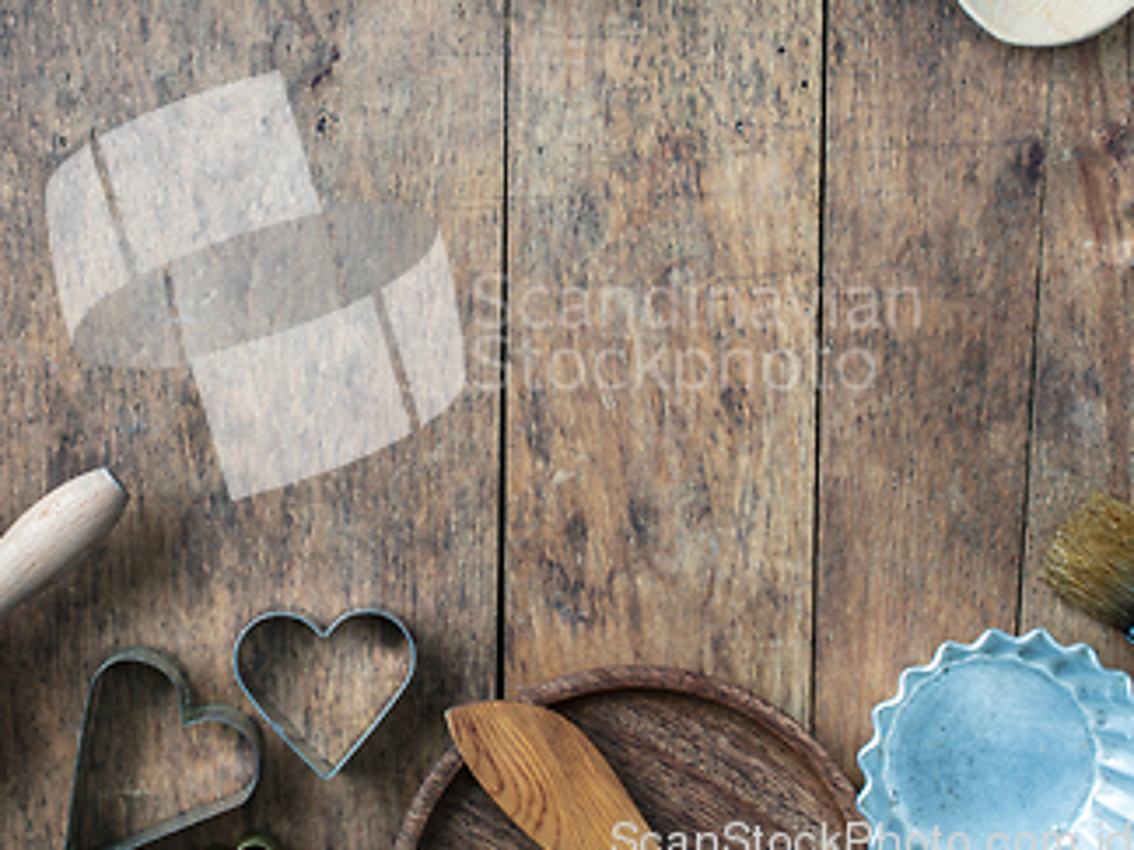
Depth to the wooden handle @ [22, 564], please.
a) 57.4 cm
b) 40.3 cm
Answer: b)
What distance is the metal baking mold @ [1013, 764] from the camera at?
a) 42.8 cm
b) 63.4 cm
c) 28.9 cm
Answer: a)
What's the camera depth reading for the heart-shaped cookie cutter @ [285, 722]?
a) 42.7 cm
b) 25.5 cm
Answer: a)
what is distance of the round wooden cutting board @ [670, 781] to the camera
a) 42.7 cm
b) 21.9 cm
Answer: a)
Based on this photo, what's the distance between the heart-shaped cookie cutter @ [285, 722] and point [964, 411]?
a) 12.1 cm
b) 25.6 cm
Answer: b)
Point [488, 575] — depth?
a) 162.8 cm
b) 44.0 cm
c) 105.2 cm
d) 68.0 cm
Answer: b)
